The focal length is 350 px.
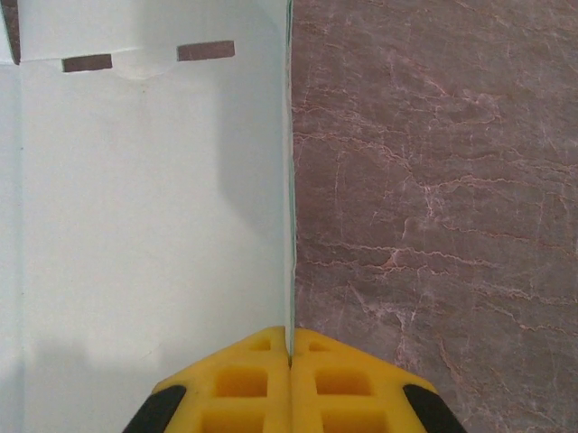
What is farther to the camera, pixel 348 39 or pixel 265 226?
pixel 348 39

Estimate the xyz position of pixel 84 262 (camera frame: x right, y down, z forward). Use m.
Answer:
(-0.079, 0.018, 0.133)

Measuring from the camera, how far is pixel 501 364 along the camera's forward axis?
173mm

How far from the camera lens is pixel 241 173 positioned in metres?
0.152

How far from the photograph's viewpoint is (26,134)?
0.139 m

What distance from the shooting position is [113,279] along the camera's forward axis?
13.4 centimetres

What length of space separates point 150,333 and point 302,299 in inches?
2.72

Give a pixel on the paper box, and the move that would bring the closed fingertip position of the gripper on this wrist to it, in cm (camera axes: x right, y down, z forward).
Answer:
[145,226], offset (-5.9, -3.0, 4.7)

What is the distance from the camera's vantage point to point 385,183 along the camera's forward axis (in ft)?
0.649

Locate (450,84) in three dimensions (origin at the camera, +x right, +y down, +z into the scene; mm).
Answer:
(104, -85, 231)

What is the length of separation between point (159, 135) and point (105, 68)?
3.6 cm

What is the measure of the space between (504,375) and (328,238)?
10.9 centimetres

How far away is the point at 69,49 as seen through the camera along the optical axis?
0.475 feet

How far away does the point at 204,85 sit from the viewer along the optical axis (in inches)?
6.00

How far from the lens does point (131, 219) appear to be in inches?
5.50

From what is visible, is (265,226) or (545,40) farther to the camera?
(545,40)

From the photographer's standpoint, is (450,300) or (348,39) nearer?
(450,300)

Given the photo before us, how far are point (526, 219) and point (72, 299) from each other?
233mm
